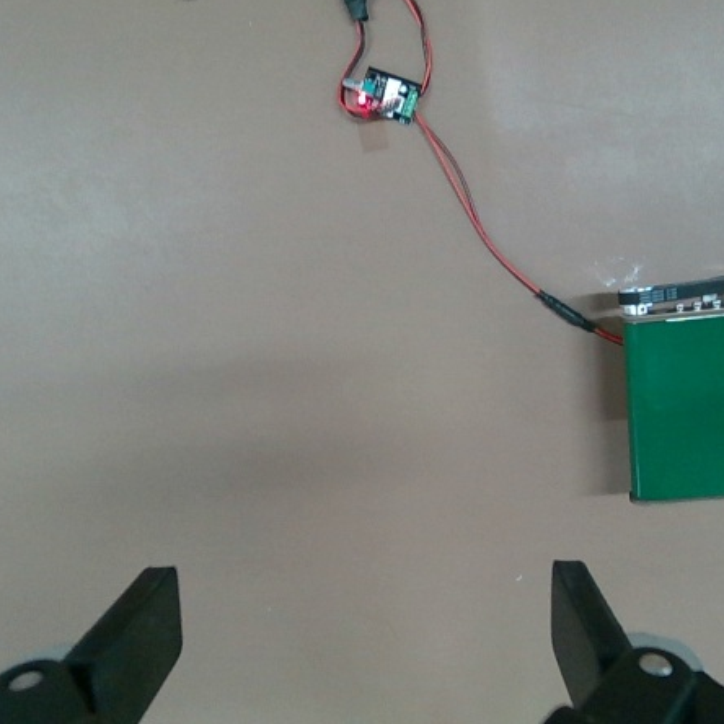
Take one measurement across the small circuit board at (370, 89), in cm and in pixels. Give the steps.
Real size ≈ 6.4 cm
Opposite edges: (345, 81), (416, 105)
Apparent size = √((416 − 345)² + (105 − 81)²) = 75 px
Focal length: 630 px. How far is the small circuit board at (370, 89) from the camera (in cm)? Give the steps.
Distance = focal length × real size / apparent size = 630 × 6.4 / 75 = 53.8 cm
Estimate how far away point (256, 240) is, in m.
0.572
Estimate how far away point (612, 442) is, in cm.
58.3
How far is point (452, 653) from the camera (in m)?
0.628
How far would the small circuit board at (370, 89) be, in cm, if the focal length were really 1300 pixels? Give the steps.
Distance = focal length × real size / apparent size = 1300 × 6.4 / 75 = 110.9 cm
